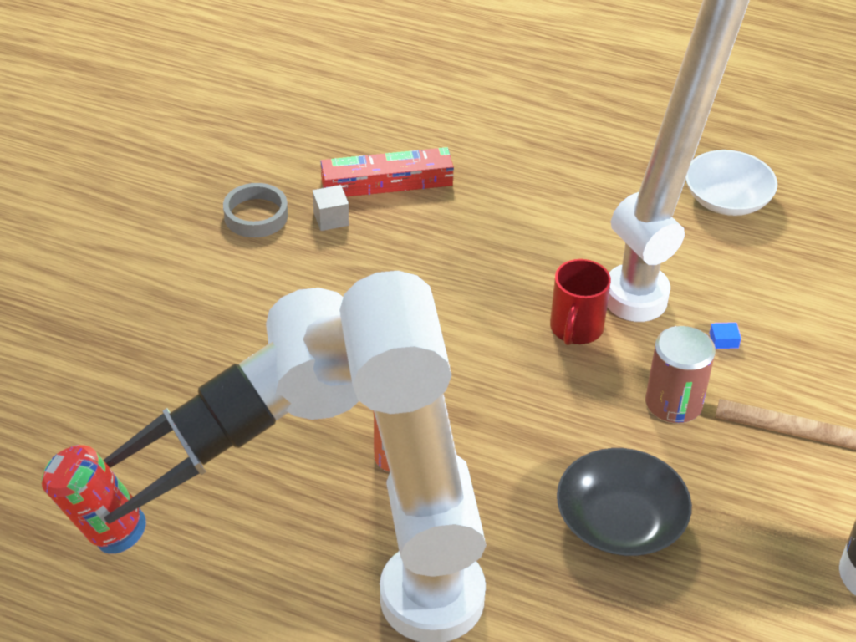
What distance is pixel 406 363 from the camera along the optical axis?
53.06 inches

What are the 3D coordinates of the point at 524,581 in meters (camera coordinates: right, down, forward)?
(0.112, 0.302, 1.736)

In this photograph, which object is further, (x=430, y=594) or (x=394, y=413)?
(x=430, y=594)

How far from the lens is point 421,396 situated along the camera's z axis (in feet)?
4.541

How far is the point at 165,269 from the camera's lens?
6.851ft

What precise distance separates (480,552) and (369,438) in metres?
0.344

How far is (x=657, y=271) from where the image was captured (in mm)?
2000

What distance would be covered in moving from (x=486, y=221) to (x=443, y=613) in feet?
2.286

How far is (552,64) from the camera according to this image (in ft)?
8.009

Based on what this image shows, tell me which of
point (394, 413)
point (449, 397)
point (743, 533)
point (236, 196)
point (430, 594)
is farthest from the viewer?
point (236, 196)

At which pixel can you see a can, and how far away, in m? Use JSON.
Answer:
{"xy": [680, 374], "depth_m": 1.838}

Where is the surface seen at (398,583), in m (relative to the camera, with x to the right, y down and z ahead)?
(-0.033, 0.296, 1.688)

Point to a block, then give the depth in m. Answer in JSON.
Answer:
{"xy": [725, 335], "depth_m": 1.993}

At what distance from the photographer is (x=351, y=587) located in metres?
1.726

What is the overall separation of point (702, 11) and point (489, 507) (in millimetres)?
641

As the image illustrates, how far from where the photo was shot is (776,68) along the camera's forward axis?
2445mm

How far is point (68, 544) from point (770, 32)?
1460 millimetres

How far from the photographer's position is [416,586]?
1645mm

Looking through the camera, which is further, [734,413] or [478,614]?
[734,413]
